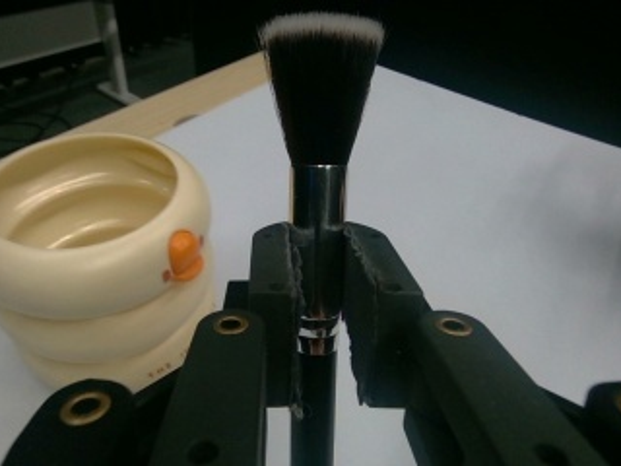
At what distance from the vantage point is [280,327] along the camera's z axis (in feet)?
0.241

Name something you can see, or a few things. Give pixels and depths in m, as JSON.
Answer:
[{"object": "makeup brush", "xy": [321, 117], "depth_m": 0.085}]

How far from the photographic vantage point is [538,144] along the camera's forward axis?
457 mm

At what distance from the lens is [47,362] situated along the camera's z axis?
18.0 centimetres

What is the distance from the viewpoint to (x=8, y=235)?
0.184 metres

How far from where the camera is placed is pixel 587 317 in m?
0.295

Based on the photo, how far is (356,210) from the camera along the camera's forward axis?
342 mm

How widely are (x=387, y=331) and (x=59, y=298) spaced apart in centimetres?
13.0

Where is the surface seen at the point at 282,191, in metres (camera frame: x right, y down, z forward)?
(-0.024, -0.034, 0.347)

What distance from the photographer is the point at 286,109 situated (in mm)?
86

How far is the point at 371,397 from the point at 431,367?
0.018 metres

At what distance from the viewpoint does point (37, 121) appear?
159.9 centimetres

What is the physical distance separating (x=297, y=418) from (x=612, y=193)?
0.427m

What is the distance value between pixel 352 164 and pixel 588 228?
0.203 meters

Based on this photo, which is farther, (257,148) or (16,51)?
(16,51)

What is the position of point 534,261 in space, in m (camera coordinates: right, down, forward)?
(0.168, 0.021, 0.329)

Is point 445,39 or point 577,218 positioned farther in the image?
point 445,39

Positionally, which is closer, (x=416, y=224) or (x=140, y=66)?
(x=416, y=224)
